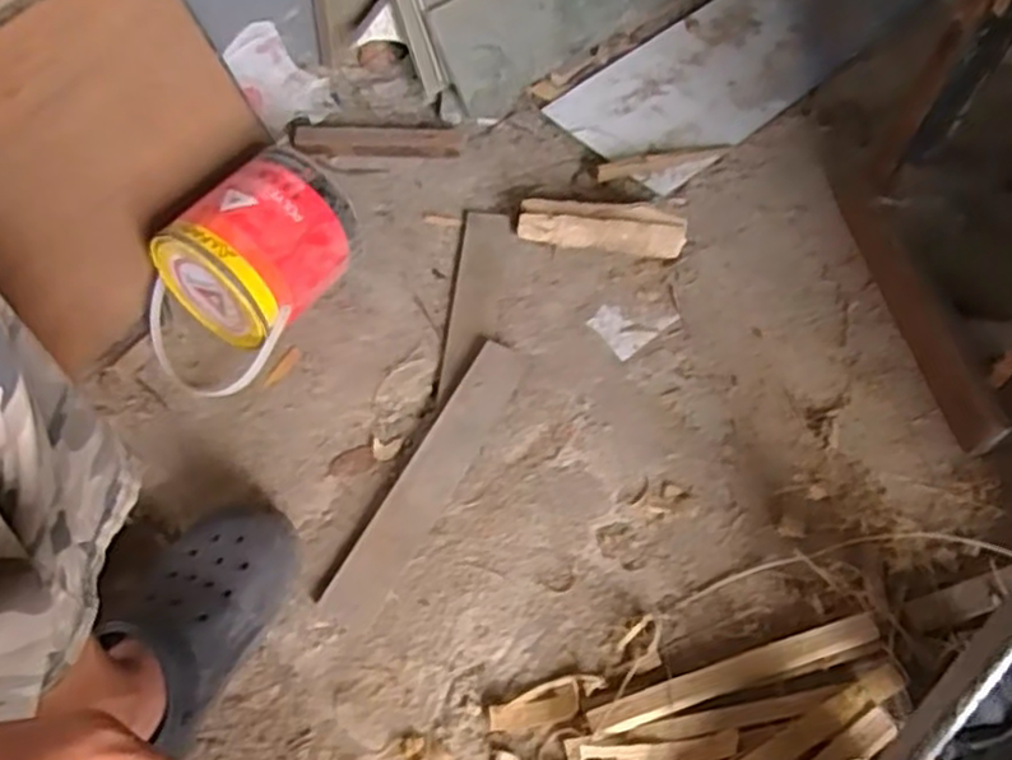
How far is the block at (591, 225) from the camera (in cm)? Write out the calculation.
Edges: (518, 214), (686, 236)
Physical size ≈ 20.3 cm
Size in the image = √((686 - 518)² + (236 - 214)²) = 169 px
Focal length ≈ 840 px
Depth = focal length × physical size / size in the image = 840 × 20.3 / 169 = 100.9 cm
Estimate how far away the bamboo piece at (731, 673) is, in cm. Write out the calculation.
Edges: (591, 727), (876, 625)
Physical size ≈ 26.4 cm
Size in the image = √((876 - 591)² + (727 - 625)²) = 303 px
Depth = focal length × physical size / size in the image = 840 × 26.4 / 303 = 73.2 cm
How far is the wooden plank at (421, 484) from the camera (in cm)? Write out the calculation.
Edges: (514, 350), (338, 622)
Physical size ≈ 32.0 cm
Size in the image = √((514 - 338)² + (622 - 350)²) = 324 px
Depth = focal length × physical size / size in the image = 840 × 32.0 / 324 = 83.0 cm
